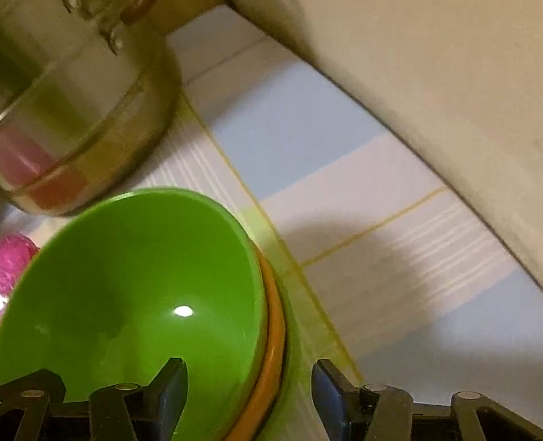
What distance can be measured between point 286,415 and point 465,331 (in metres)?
0.12

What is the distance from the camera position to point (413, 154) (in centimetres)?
30.9

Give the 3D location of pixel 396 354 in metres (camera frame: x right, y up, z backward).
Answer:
(0.075, -0.077, -0.234)

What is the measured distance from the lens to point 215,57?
488 mm

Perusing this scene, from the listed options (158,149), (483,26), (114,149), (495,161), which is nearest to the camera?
(483,26)

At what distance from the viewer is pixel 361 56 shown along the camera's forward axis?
0.32 metres

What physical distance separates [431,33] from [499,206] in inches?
4.44

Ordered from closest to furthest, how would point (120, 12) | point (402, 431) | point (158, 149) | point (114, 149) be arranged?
1. point (402, 431)
2. point (120, 12)
3. point (114, 149)
4. point (158, 149)

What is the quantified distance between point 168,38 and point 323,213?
418mm

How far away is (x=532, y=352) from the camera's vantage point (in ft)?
0.66

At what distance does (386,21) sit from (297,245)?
16.6cm

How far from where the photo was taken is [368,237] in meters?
0.28

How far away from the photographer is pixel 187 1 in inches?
21.99

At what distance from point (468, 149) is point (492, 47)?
8.7 centimetres

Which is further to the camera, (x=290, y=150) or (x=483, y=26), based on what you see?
(x=290, y=150)

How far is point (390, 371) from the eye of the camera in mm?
230

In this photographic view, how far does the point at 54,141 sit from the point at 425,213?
308 mm

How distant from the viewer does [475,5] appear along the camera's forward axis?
15.6 cm

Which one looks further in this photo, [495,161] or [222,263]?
[495,161]

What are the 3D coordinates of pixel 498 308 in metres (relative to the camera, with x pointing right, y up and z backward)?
(0.136, -0.049, -0.224)

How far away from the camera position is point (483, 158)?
23.2 cm

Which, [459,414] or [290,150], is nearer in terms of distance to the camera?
[459,414]

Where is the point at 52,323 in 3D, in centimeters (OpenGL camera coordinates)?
(-10.7, -4.8, -18.3)
